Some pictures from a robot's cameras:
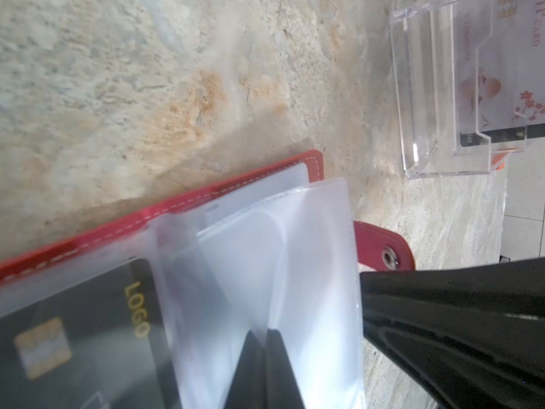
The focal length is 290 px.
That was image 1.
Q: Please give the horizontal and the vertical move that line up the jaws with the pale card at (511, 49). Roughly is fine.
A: 160 mm right, then 73 mm up.
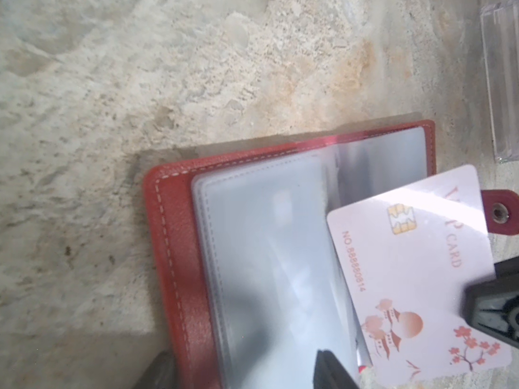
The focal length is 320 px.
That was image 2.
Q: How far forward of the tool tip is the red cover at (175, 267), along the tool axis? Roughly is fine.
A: ~13 mm.
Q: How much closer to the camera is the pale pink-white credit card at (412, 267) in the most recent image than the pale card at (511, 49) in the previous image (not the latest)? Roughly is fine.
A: 48 mm.
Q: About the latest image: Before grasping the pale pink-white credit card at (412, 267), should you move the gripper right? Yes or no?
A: Yes.
